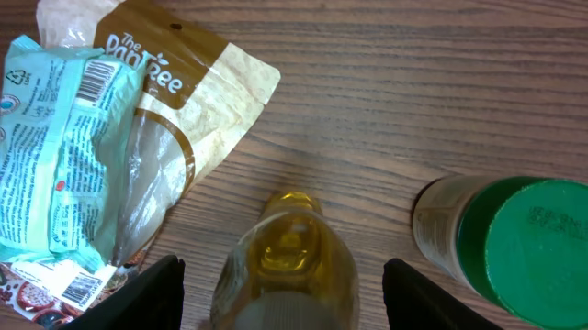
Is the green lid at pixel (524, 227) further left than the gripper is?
No.
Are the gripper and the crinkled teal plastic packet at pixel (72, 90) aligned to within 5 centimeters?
No.
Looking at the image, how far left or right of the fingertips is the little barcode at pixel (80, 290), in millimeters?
129 millimeters to the left.
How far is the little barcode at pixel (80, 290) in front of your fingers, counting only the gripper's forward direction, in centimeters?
5.9 centimeters.
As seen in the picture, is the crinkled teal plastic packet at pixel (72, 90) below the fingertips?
No.
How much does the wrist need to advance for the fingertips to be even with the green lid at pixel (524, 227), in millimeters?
33 millimeters.
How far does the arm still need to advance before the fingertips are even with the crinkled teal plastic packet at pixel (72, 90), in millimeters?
87 millimeters.
